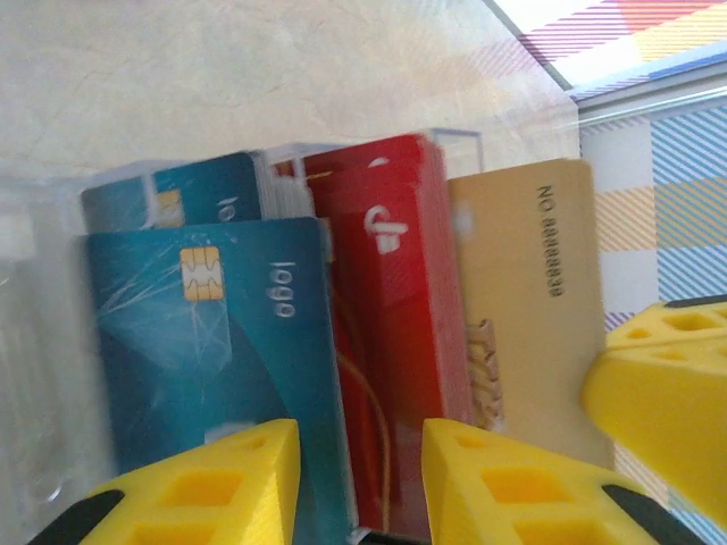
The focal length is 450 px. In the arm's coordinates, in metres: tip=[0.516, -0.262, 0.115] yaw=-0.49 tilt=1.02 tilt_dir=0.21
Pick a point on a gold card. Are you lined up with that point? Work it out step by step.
Gold card: at (528, 284)
Spot straight below the gripper: (350, 440)
Error right in the picture ~ 0.028 m
Error up in the picture ~ 0.034 m
Picture right, in the arm's axes = (cos(yaw), sin(yaw)) = (cos(-0.49), sin(-0.49)) = (0.882, -0.471)
Picture up, in the arm's axes = (-sin(yaw), cos(yaw)) = (0.471, 0.882)
Move = error right * picture right + error up * picture up = 0.028 * (0.882, -0.471) + 0.034 * (0.471, 0.882) = (0.041, 0.017) m
Goal = tip + move = (0.516, -0.262) + (0.041, 0.017) = (0.557, -0.245) m
Distance to move = sqrt(0.041**2 + 0.017**2) = 0.044 m
Lined up (within 0.02 m)? 0.044 >= 0.02, so no
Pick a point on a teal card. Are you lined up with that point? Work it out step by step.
Teal card: at (217, 352)
Spot straight below the gripper: (350, 440)
Error right in the picture ~ -0.018 m
Error up in the picture ~ 0.019 m
Picture right, in the arm's axes = (cos(yaw), sin(yaw)) = (cos(-0.49), sin(-0.49)) = (0.882, -0.471)
Picture up, in the arm's axes = (-sin(yaw), cos(yaw)) = (0.471, 0.882)
Move = error right * picture right + error up * picture up = -0.018 * (0.882, -0.471) + 0.019 * (0.471, 0.882) = (-0.007, 0.025) m
Goal = tip + move = (0.516, -0.262) + (-0.007, 0.025) = (0.509, -0.237) m
Distance to move = sqrt((-0.007)**2 + 0.025**2) = 0.026 m
Lined up (within 0.02 m)? 0.026 >= 0.02, so no
